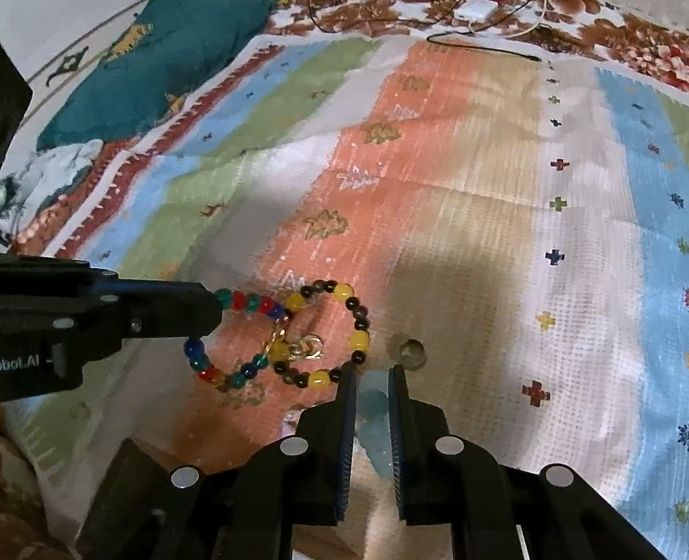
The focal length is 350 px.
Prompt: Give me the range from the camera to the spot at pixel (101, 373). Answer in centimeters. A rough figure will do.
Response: Looks like 26 cm.

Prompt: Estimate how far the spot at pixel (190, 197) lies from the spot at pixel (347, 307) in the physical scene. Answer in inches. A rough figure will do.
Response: Best guess: 10 in.

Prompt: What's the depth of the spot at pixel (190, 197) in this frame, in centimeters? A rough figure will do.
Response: Its depth is about 38 cm.

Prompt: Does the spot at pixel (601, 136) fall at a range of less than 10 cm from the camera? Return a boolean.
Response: False

